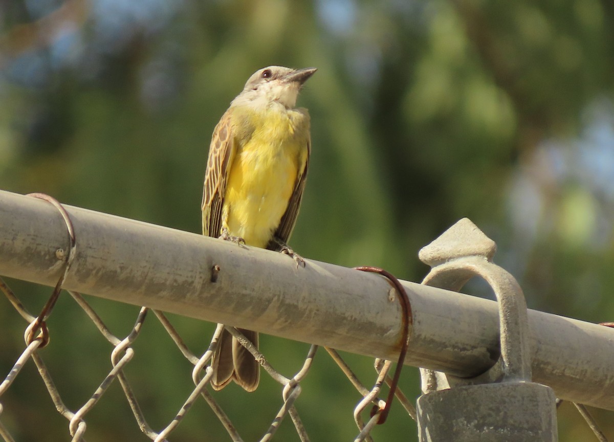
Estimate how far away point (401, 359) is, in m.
5.784
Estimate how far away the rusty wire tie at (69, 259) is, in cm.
569.2
